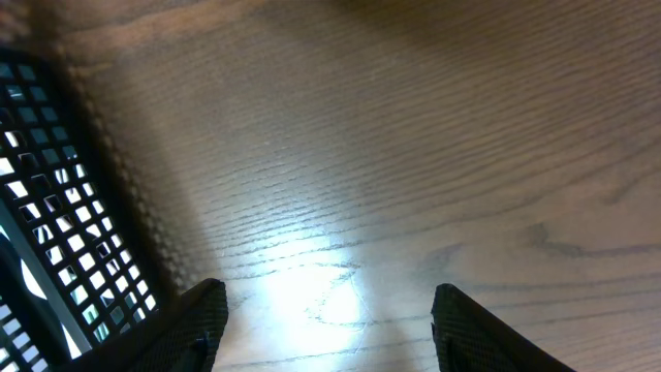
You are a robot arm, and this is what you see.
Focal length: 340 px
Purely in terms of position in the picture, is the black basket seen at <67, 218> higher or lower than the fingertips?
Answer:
higher
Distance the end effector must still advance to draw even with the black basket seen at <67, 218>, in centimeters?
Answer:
8.7 centimeters
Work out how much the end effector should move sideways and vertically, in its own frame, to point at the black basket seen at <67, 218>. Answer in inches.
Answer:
5.7 inches to the left; 0.9 inches down
